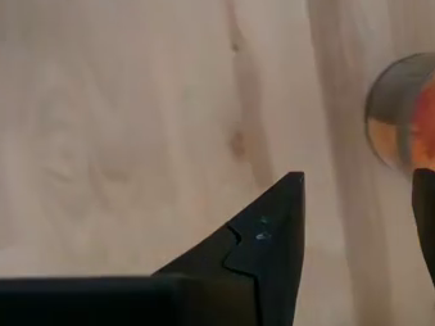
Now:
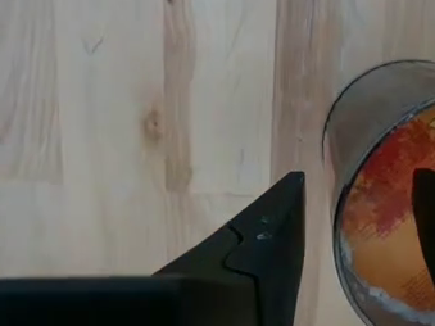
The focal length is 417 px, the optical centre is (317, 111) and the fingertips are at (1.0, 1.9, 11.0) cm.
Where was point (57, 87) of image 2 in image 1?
[163, 130]
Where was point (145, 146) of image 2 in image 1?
[235, 161]
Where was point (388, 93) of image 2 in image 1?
[407, 77]
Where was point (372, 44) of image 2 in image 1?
[385, 49]
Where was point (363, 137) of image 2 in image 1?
[401, 109]
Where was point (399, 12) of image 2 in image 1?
[399, 22]
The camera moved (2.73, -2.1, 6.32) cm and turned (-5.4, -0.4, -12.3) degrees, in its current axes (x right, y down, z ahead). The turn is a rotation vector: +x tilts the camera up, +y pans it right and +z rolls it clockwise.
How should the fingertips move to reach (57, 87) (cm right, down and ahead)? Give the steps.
Same point in image 1: (163, 130)
Lens distortion: small
With the camera's turn undone = (163, 130) rotated by (5.4, 0.4, 12.3) degrees = (169, 58)
Disparity in x = 169 - 57 = 112 px
Pixels from centre = 169 - 317 = -148 px
Depth = (focal length · move right - pixels from centre · move ahead) / disparity = (417 · 2.73 - (-148) · 6.32) / 112 = (1138.41 - (-935.36)) / 112 = 2073.77 / 112 = 18.5 cm
Right of the camera ≈ -11.7 cm
Down from the camera ≈ -1.1 cm
From the fingertips = (right, down, depth) - fingertips = (-11.7, -1.1, 18.5) - (1.0, 1.9, 11.0) = (-12.7, -3.0, 7.5) cm
Between the fingers? no
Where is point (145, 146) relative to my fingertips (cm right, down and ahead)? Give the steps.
Same point in image 1: (235, 161)
Lens distortion: small
With the camera's turn undone = (235, 161) rotated by (5.4, 0.4, 12.3) degrees = (234, 104)
Disparity in x = 234 - 145 = 89 px
Pixels from centre = 234 - 317 = -83 px
Depth = (focal length · move right - pixels from centre · move ahead) / disparity = (417 · 2.73 - (-83) · 6.32) / 89 = (1138.41 - (-524.56)) / 89 = 1662.97 / 89 = 18.7 cm
Right of the camera = (x - centre x) · depth / focal length = (145 - 317) · 18.7 / 417 = -7.7 cm
Down from the camera = (y - centre y) · depth / focal length = (146 - 111) · 18.7 / 417 = 1.6 cm
From the fingertips = (right, down, depth) - fingertips = (-7.7, 1.6, 18.7) - (1.0, 1.9, 11.0) = (-8.7, -0.3, 7.7) cm
Between the fingers? no
